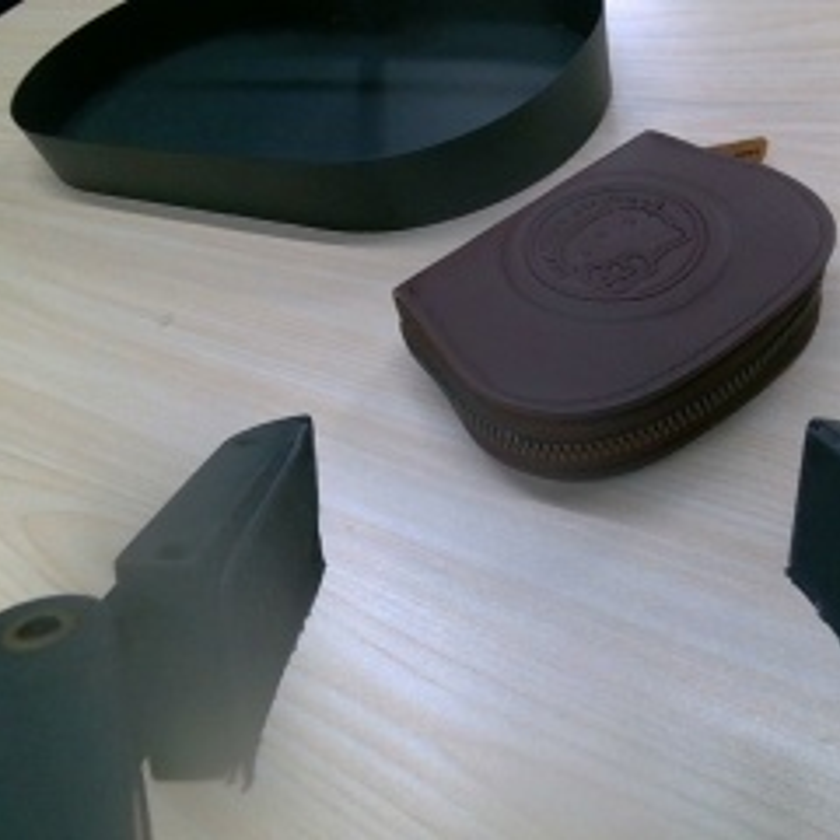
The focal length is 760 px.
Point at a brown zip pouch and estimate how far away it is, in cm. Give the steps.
Position in the image: (610, 320)
Opposite edges: (461, 415), (813, 193)
Apparent size = √((813 - 461)² + (415 - 193)²) = 416 px
Real size ≈ 10.8 cm
Distance = focal length × real size / apparent size = 760 × 10.8 / 416 = 19.7 cm
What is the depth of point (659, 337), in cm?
17.6
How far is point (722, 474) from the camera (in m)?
0.181
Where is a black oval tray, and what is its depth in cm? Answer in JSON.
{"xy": [344, 113], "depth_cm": 33.1}
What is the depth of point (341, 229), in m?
0.278
